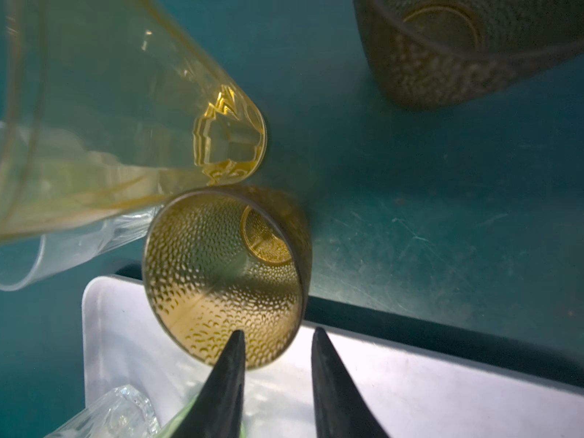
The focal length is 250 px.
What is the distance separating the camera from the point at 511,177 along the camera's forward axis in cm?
13.7

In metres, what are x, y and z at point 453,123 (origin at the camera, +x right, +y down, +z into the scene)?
(0.087, -0.049, 0.140)

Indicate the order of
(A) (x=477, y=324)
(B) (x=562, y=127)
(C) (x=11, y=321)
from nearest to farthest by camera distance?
(B) (x=562, y=127)
(A) (x=477, y=324)
(C) (x=11, y=321)

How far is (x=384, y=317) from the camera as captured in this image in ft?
0.531

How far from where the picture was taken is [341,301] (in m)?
0.167

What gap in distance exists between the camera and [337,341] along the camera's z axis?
0.552ft

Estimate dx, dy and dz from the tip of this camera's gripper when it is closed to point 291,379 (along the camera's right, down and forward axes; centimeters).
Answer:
(0.6, 6.1, 8.6)

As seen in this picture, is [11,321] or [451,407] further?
[11,321]

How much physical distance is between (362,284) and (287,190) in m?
0.075

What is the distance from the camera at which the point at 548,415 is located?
14.7 centimetres

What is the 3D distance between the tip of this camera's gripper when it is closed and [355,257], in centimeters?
8.4

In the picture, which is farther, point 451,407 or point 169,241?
point 451,407

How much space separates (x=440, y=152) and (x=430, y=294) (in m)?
0.077

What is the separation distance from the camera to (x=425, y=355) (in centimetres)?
15.2

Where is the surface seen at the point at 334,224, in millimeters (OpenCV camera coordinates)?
(27, 3, 162)

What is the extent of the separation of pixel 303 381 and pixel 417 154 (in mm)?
159

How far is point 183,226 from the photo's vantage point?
11.2 cm

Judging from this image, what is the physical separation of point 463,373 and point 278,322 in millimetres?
117

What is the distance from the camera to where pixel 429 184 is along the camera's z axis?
0.481 ft

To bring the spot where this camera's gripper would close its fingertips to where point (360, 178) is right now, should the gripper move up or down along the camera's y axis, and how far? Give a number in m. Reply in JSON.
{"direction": "up", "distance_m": 0.070}

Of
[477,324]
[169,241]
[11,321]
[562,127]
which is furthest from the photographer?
[11,321]

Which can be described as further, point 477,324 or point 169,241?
point 477,324

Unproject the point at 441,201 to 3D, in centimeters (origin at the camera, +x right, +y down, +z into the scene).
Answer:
(8.4, -1.0, 14.6)

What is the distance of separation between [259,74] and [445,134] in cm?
11.8

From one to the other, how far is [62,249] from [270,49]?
6.62 inches

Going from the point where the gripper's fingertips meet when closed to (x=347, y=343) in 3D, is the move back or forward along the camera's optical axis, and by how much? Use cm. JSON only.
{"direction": "forward", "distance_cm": 7.1}

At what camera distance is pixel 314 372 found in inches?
3.69
